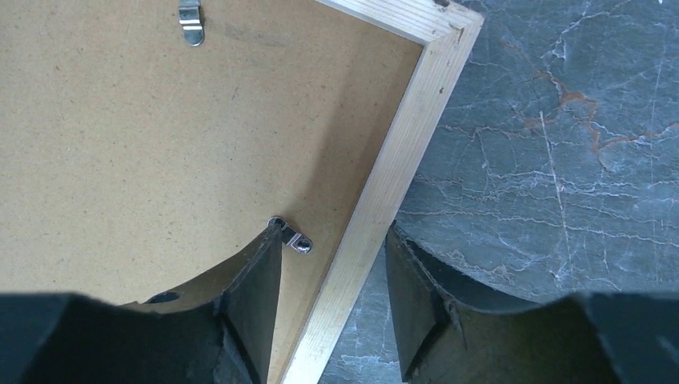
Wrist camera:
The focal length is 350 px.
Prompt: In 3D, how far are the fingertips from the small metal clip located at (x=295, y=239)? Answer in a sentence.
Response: Distance is 1.8 cm.

